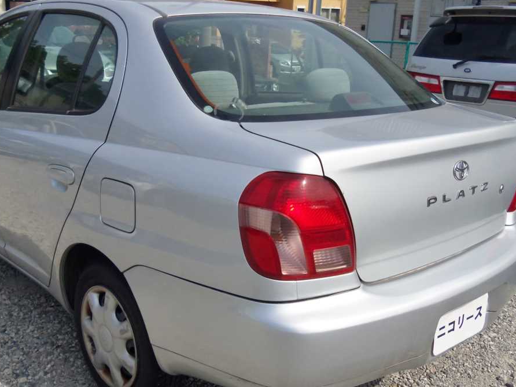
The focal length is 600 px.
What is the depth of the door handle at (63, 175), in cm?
223.3
